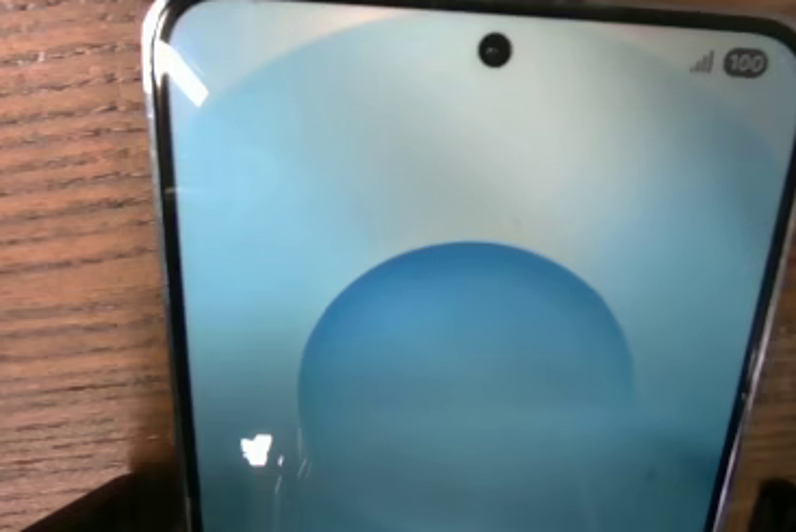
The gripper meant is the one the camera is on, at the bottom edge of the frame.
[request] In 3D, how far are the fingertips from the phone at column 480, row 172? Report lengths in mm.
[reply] 47
